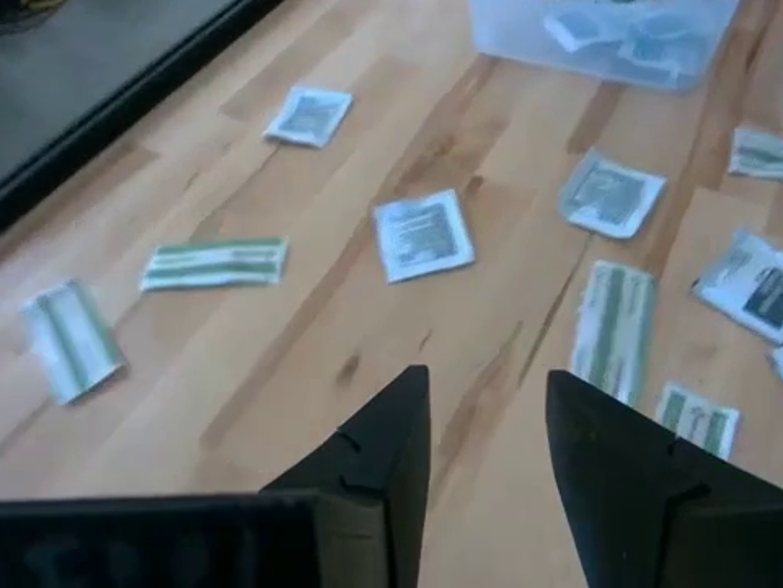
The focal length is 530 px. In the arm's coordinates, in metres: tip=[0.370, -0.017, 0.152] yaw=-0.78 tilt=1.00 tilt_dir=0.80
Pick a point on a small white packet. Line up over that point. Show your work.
Small white packet: pixel (760, 285)
Where the gripper would land: (475, 548)
Error right in the picture ≈ 0.156 m
Error up in the picture ≈ 0.126 m
Picture right, in the arm's axes = (cos(yaw), sin(yaw)) = (cos(-0.78), sin(-0.78)) = (0.711, -0.703)
Picture up, in the arm's axes = (-sin(yaw), cos(yaw)) = (0.703, 0.711)
Move = error right × picture right + error up × picture up = 0.156 × (0.711, -0.703) + 0.126 × (0.703, 0.711) = (0.199, -0.020) m
Target = tip + move = (0.370, -0.017) + (0.199, -0.020) = (0.569, -0.037) m
Distance to move = √(0.199² + (-0.020)²) = 0.200 m
Lined up to begin with (within 0.02 m)? 0.200 ≥ 0.02, so no
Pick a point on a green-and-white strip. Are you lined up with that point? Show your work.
Green-and-white strip: pixel (75, 348)
Where the gripper would land: (475, 548)
Error right in the picture ≈ -0.225 m
Error up in the picture ≈ 0.107 m
Picture right, in the arm's axes = (cos(yaw), sin(yaw)) = (cos(-0.78), sin(-0.78)) = (0.711, -0.703)
Picture up, in the arm's axes = (-sin(yaw), cos(yaw)) = (0.703, 0.711)
Move = error right × picture right + error up × picture up = -0.225 × (0.711, -0.703) + 0.107 × (0.703, 0.711) = (-0.085, 0.234) m
Target = tip + move = (0.370, -0.017) + (-0.085, 0.234) = (0.285, 0.217) m
Distance to move = √((-0.085)² + 0.234²) = 0.249 m
Lined up (within 0.02 m)? 0.249 ≥ 0.02, so no
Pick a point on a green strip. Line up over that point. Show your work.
Green strip: pixel (609, 320)
Where the gripper would land: (475, 548)
Error right in the picture ≈ 0.073 m
Error up in the picture ≈ 0.108 m
Picture right, in the arm's axes = (cos(yaw), sin(yaw)) = (cos(-0.78), sin(-0.78)) = (0.711, -0.703)
Picture up, in the arm's axes = (-sin(yaw), cos(yaw)) = (0.703, 0.711)
Move = error right × picture right + error up × picture up = 0.073 × (0.711, -0.703) + 0.108 × (0.703, 0.711) = (0.128, 0.025) m
Target = tip + move = (0.370, -0.017) + (0.128, 0.025) = (0.498, 0.008) m
Distance to move = √(0.128² + 0.025²) = 0.130 m
Lined up to begin with (within 0.02 m)? 0.130 ≥ 0.02, so no
